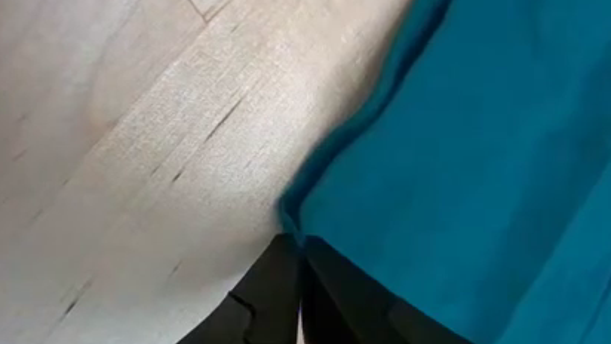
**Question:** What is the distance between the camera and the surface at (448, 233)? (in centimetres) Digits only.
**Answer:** 15.9

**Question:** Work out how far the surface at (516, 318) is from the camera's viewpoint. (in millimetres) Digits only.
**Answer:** 204

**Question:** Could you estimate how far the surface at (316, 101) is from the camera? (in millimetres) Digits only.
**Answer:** 111

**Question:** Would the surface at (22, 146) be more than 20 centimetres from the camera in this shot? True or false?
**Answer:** False.

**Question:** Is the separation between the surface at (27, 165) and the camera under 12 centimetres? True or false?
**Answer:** True.

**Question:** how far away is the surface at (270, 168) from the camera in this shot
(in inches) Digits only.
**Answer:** 4.2

